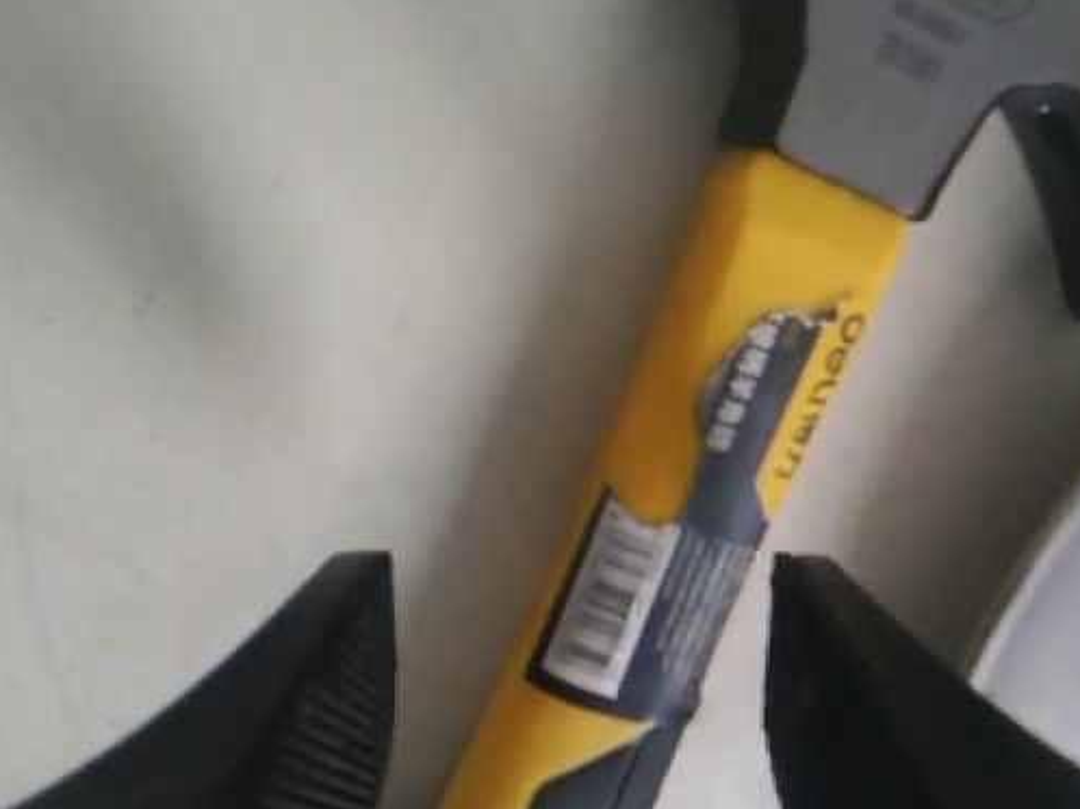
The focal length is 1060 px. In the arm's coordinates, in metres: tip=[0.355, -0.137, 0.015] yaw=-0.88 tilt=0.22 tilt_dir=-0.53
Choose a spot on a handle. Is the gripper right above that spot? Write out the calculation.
Handle: pixel (788, 265)
Where the gripper would land: (565, 560)
Gap right in the image ≈ 0.026 m
Gap up in the image ≈ 0.038 m
Image right, in the arm's axes = (cos(yaw), sin(yaw)) = (cos(-0.88), sin(-0.88)) = (0.637, -0.771)
Image up, in the arm's axes = (-sin(yaw), cos(yaw)) = (0.771, 0.637)
Move = gap right × image right + gap up × image up = 0.026 × (0.637, -0.771) + 0.038 × (0.771, 0.637) = (0.046, 0.004) m
Target = tip + move = (0.355, -0.137) + (0.046, 0.004) = (0.401, -0.133) m
Distance to move = √(0.046² + 0.004²) = 0.046 m
Lined up (within 0.02 m)? 0.046 ≥ 0.02, so no
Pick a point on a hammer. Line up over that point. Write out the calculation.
Hammer: pixel (914, 5)
Where the gripper would land: (565, 560)
Gap right in the image ≈ 0.039 m
Gap up in the image ≈ 0.068 m
Image right, in the arm's axes = (cos(yaw), sin(yaw)) = (cos(-0.88), sin(-0.88)) = (0.637, -0.771)
Image up, in the arm's axes = (-sin(yaw), cos(yaw)) = (0.771, 0.637)
Move = gap right × image right + gap up × image up = 0.039 × (0.637, -0.771) + 0.068 × (0.771, 0.637) = (0.077, 0.013) m
Target = tip + move = (0.355, -0.137) + (0.077, 0.013) = (0.432, -0.124) m
Distance to move = √(0.077² + 0.013²) = 0.078 m
Lined up before moving (within 0.02 m)? 0.078 ≥ 0.02, so no
